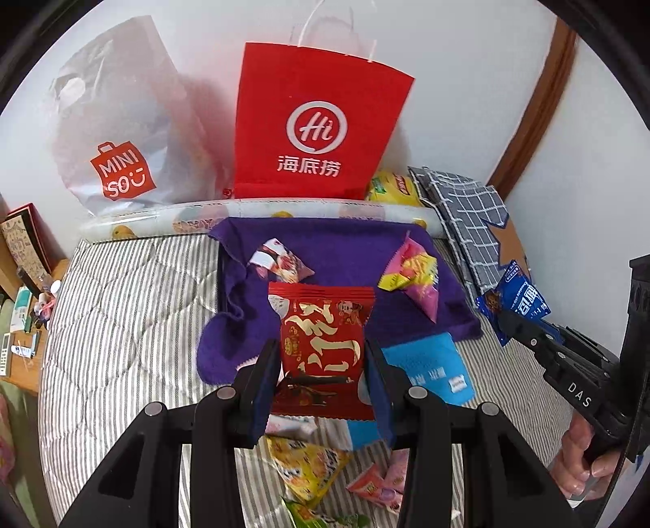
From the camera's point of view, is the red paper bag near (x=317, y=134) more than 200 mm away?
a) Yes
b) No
a

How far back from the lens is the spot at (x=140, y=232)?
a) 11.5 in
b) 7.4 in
a

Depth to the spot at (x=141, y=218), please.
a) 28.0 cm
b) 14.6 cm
a

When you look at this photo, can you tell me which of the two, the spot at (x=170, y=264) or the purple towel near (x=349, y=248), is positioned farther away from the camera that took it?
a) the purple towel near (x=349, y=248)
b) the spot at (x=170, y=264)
a

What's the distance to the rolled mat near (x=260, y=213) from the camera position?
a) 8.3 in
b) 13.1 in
b

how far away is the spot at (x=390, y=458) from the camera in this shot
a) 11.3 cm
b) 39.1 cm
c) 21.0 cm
c

